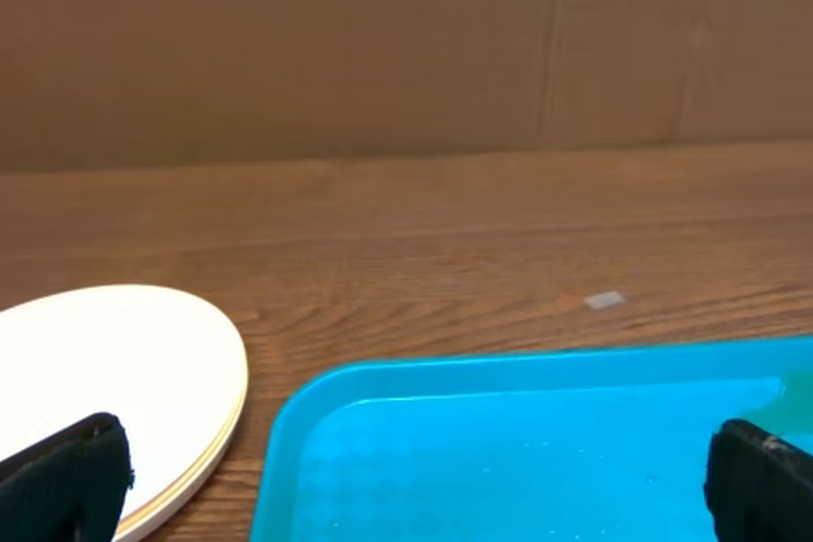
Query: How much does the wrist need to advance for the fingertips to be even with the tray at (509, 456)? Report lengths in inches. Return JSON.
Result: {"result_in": 5.6}
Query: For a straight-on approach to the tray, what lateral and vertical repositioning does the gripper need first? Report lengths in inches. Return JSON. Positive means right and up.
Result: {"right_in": 1.7, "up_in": -6.0}
